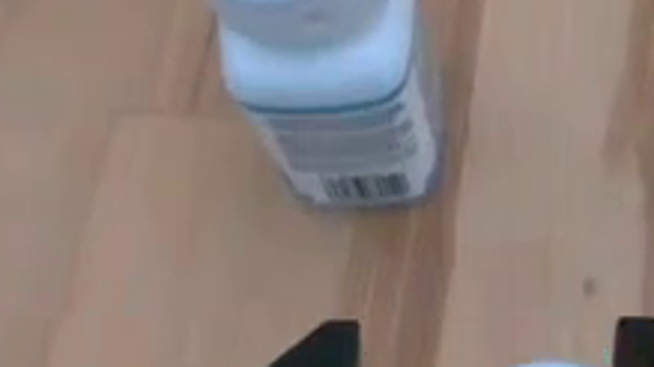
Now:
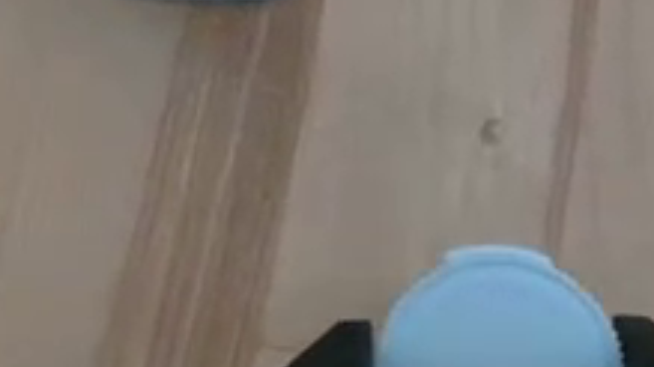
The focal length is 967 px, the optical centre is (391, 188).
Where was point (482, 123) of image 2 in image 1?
[583, 281]
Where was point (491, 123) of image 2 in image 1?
[590, 280]
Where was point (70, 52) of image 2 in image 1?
[275, 251]
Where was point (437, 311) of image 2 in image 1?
out of view
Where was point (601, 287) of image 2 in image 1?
out of view
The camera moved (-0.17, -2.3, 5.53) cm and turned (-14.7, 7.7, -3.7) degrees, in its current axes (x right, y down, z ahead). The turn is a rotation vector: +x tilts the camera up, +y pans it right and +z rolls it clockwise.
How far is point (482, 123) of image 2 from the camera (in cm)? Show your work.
In image 1: (583, 281)
Lens distortion: small
With the camera's turn undone = (583, 281) rotated by (14.7, -7.7, 3.7) degrees = (453, 40)
Disparity in y = 40 - 123 = -83 px
Pixels from centre = 40 - 188 = -148 px
Depth = (focal length × move down - pixels from centre × move ahead) / disparity = (967 × (-2.3) - (-148) × 5.53) / (-83) = (-2224.1 - (-818.44)) / (-83) = -1405.66 / (-83) = 16.9 cm
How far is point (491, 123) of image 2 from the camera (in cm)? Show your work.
In image 1: (590, 280)
Lens distortion: small
With the camera's turn undone = (590, 280) rotated by (14.7, -7.7, 3.7) degrees = (460, 39)
Disparity in y = 39 - 123 = -84 px
Pixels from centre = 39 - 188 = -149 px
Depth = (focal length × move down - pixels from centre × move ahead) / disparity = (967 × (-2.3) - (-149) × 5.53) / (-84) = (-2224.1 - (-823.97)) / (-84) = -1400.13 / (-84) = 16.7 cm
